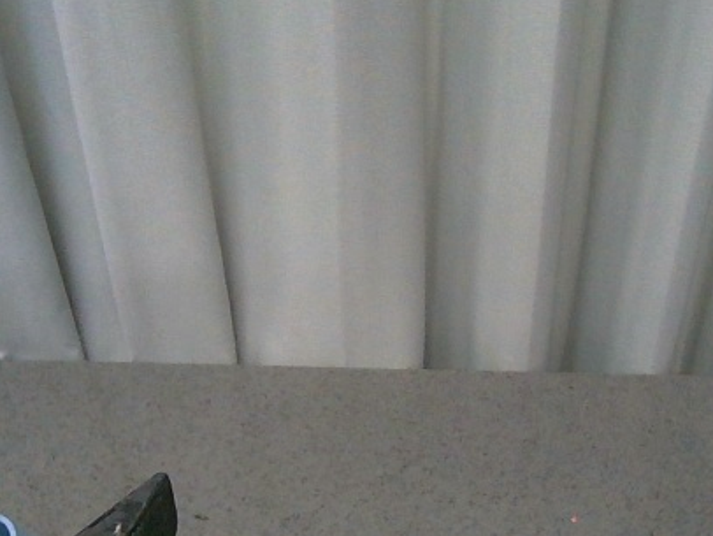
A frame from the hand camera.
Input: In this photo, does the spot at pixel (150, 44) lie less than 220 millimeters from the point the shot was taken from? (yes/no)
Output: No.
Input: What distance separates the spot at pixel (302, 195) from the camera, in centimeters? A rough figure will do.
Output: 57 centimeters.
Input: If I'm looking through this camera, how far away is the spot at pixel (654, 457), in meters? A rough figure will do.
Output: 0.51 meters.
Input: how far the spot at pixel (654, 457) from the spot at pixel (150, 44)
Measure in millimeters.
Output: 477 millimeters.
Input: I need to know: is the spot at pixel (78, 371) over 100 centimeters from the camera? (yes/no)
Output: No.
